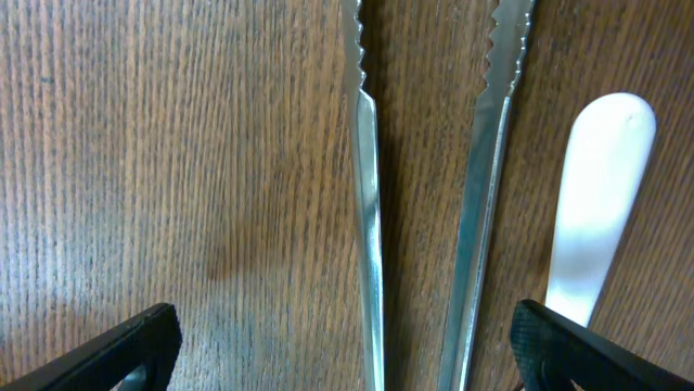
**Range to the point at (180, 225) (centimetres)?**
10.3 centimeters.

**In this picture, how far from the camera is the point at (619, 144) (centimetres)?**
9.2 centimeters.

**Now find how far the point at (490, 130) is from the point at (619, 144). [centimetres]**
3.3 centimeters.

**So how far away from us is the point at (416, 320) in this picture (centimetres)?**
11.4 centimeters.

